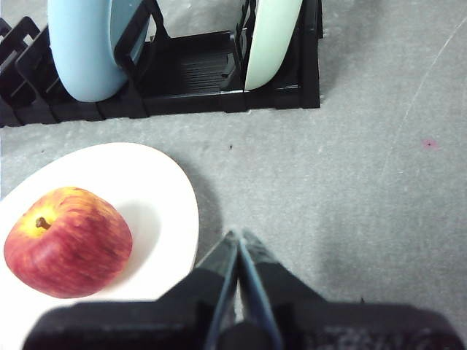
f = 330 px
<question>Quick one: is the apple under 1.2 inches wide? Answer in JSON.</question>
<answer>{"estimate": false}</answer>
<question>For my depth test, please say which of the plate and the apple is the farther object. Answer in JSON.</question>
<answer>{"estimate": "plate"}</answer>
<question>The plate at [157, 197] and the apple at [67, 242]: distance (inches)? Answer in JSON.</question>
<answer>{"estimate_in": 3.6}</answer>
